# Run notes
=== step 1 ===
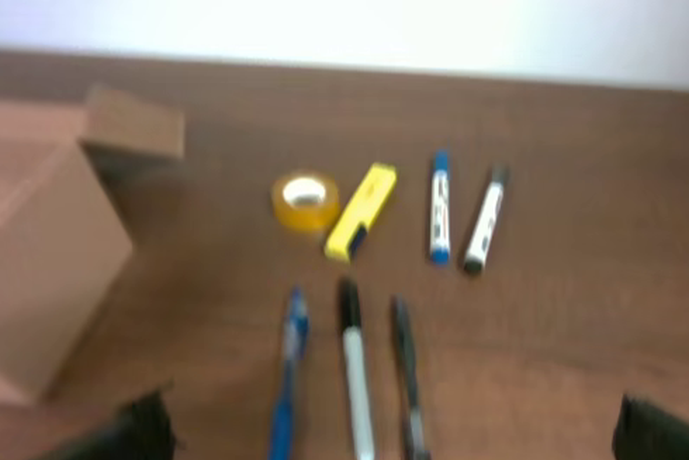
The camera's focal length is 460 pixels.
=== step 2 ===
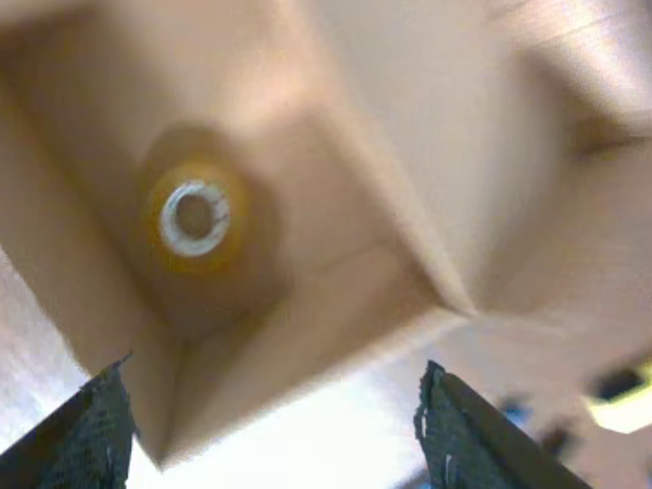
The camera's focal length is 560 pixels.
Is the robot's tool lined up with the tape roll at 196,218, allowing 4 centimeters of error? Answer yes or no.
no
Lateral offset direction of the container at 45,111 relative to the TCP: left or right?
left
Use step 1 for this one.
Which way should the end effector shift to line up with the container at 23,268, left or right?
left
